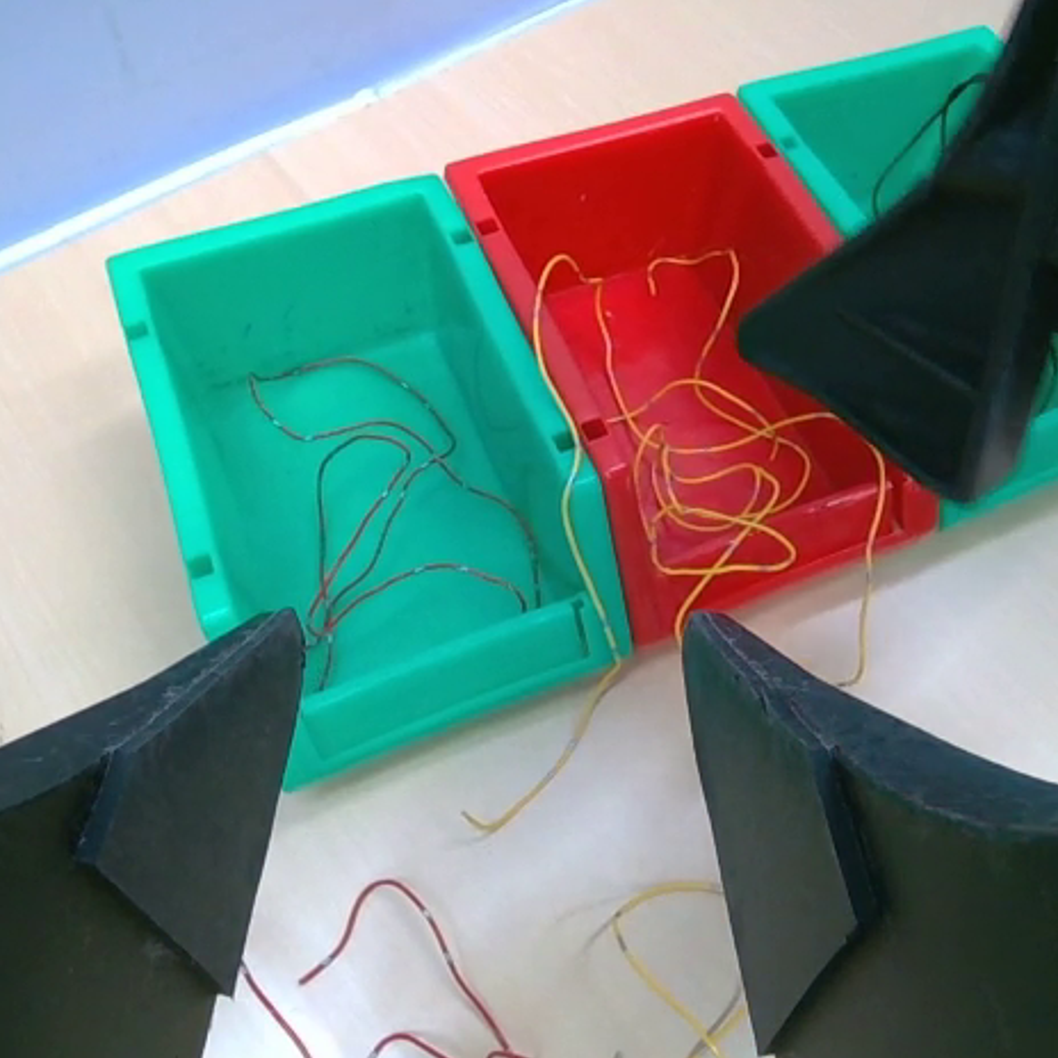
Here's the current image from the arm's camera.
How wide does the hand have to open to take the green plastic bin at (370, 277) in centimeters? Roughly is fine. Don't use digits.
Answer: Twelve centimetres.
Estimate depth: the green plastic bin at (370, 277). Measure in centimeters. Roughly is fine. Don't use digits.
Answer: Thirty-five centimetres.
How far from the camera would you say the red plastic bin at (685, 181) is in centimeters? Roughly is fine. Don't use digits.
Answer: Thirty-five centimetres.
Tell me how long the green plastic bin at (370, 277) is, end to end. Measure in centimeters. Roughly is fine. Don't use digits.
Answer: Nineteen centimetres.
